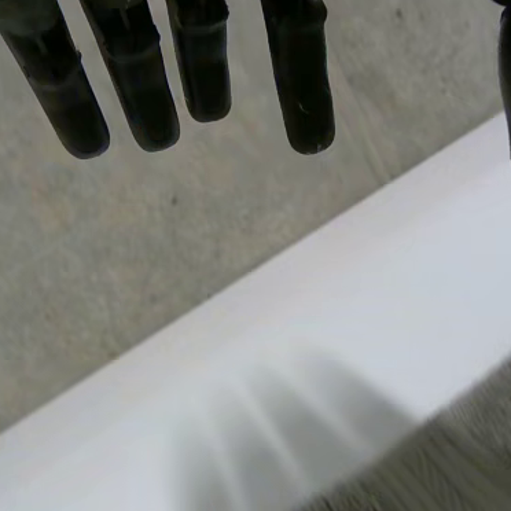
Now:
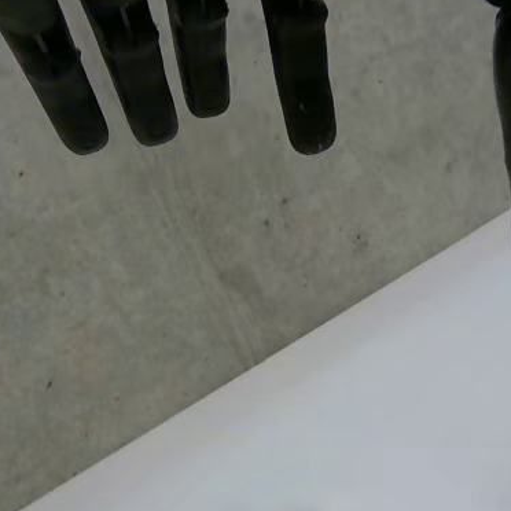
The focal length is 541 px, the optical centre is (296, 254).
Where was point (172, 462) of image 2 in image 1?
[327, 272]
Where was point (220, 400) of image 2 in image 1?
[360, 215]
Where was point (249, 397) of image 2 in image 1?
[398, 208]
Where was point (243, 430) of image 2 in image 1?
[408, 235]
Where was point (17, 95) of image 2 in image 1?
out of view
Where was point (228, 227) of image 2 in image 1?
[356, 19]
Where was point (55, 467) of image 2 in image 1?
[189, 289]
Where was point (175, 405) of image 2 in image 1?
[307, 225]
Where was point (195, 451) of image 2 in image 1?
[353, 260]
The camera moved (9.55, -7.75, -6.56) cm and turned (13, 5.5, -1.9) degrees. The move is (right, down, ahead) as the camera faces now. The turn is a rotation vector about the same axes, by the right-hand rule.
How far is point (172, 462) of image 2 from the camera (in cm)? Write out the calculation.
Match in image 1: (327, 272)
Lens distortion: small
Without the rotation = (327, 272) rotated by (-13, -5.5, 1.9) degrees = (272, 398)
Shift in x = 272 − 172 = 100 px
Pixels from centre = 272 − 296 = -24 px
Depth = (focal length × move right − pixels from centre × move ahead) / shift = (541 × 9.55 − (-24) × (-6.56)) / 100 = (5166.55 − 157.44) / 100 = 5009.11 / 100 = 50.1 cm
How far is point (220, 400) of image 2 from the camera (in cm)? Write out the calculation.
Match in image 1: (360, 215)
Lens distortion: small
Without the rotation = (360, 215) rotated by (-13, -5.5, 1.9) degrees = (307, 340)
Shift in x = 307 − 220 = 87 px
Pixels from centre = 307 − 296 = 11 px
Depth = (focal length × move right − pixels from centre × move ahead) / shift = (541 × 9.55 − 11 × (-6.56)) / 87 = (5166.55 − (-72.16)) / 87 = 5238.71 / 87 = 60.2 cm
